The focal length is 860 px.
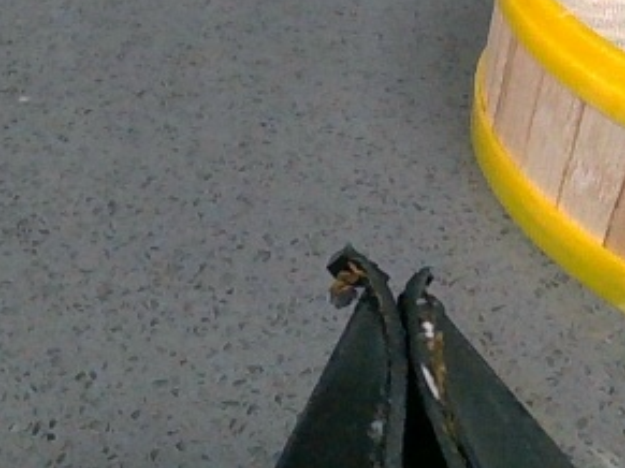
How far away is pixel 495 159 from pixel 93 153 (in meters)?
0.130

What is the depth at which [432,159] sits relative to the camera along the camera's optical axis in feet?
0.943

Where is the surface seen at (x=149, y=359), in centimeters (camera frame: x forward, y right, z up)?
(21.5, -4.0, -3.0)

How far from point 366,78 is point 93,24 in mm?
118

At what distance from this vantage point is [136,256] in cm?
24.3

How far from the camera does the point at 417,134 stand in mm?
300

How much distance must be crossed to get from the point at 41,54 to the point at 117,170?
87 millimetres

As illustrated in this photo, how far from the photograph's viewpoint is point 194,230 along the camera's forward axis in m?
0.254

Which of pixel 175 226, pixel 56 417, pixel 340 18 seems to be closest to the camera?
pixel 56 417

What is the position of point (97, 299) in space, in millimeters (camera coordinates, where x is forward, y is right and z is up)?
(230, -57, -17)

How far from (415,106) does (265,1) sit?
0.339 feet

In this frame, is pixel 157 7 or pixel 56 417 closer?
pixel 56 417

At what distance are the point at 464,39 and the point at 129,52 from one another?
13.9 centimetres

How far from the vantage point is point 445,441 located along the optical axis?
3.05 inches

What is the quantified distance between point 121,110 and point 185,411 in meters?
0.134

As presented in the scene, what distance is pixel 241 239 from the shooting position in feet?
0.825

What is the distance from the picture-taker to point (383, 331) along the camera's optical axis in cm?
9.0

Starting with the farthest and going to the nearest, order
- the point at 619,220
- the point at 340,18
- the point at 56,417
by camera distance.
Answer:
the point at 340,18
the point at 619,220
the point at 56,417

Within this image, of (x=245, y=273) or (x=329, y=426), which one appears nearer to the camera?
(x=329, y=426)

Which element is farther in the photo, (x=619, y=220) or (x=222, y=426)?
(x=619, y=220)

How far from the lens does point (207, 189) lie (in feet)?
0.881

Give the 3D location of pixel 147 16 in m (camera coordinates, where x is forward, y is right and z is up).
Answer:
(0.359, -0.071, 0.093)

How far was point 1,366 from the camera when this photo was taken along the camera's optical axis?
211 millimetres
